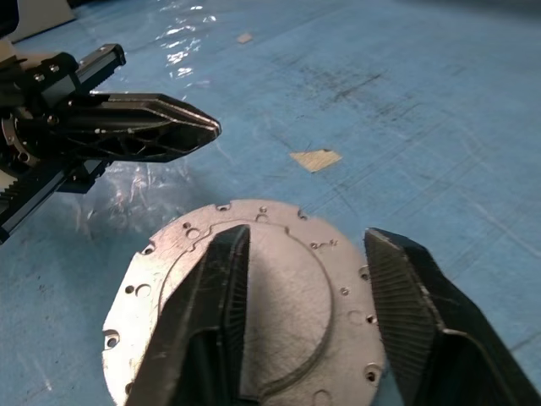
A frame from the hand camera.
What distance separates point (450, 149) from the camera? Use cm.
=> 21.6
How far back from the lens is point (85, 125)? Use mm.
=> 148
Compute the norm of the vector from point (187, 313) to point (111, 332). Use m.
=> 0.058
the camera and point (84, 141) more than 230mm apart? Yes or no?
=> No
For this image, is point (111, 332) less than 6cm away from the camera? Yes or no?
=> No
